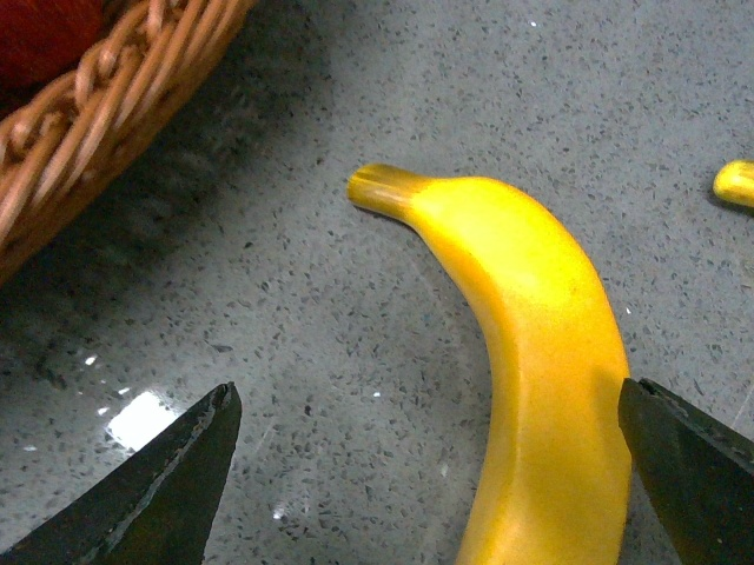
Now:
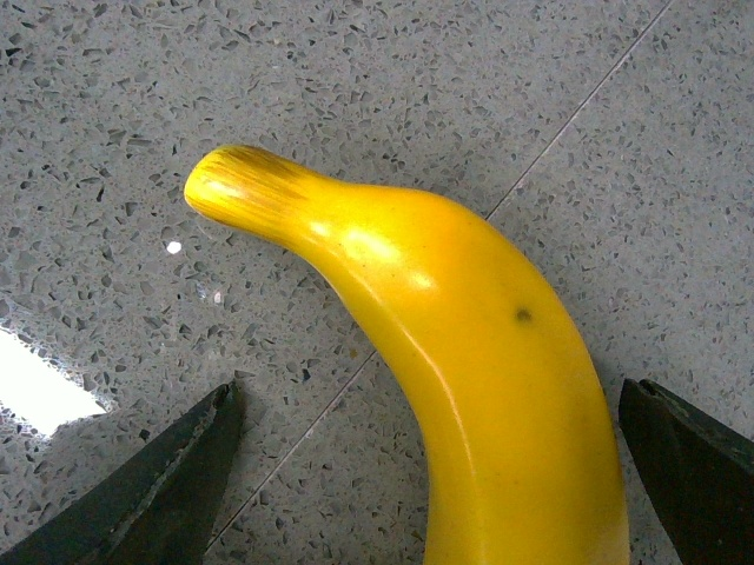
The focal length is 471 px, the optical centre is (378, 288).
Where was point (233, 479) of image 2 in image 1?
on the gripper
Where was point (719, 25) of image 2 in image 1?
out of view
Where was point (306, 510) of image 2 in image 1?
out of view
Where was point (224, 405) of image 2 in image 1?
on the gripper
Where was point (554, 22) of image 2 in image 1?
out of view
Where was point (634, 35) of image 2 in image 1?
out of view
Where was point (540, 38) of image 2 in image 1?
out of view
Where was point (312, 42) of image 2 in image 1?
[727, 111]
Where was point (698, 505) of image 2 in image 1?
on the gripper
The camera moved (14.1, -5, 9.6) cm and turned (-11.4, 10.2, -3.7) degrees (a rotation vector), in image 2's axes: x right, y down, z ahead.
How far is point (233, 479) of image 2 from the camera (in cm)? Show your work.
Match in image 1: it moves with the camera, so can't triangulate
Depth by eye: about 8.0 cm
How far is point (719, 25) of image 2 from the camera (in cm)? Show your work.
Match in image 1: out of view, so can't triangulate
Depth by eye: about 16.1 cm
